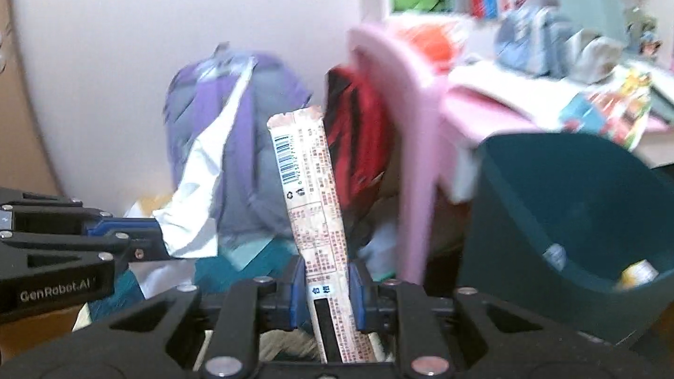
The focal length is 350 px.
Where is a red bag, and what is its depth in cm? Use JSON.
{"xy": [357, 121], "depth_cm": 68.0}
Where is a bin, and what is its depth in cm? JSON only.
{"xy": [574, 197], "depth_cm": 37.0}
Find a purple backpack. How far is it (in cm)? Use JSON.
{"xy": [250, 204], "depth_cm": 76.4}
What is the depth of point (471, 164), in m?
0.385
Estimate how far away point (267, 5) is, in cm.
77.7
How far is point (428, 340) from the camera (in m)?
0.063
